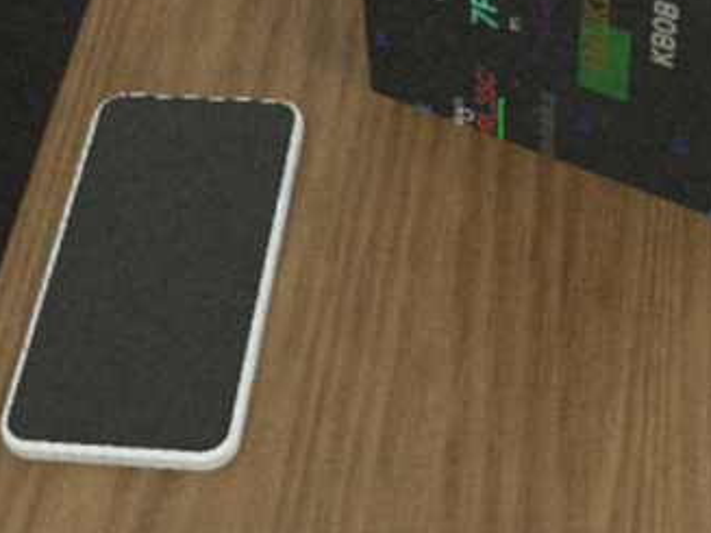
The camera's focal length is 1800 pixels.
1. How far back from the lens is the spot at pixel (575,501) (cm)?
54.9cm
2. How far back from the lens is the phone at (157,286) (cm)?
60.8cm
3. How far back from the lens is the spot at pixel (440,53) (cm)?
63.6cm
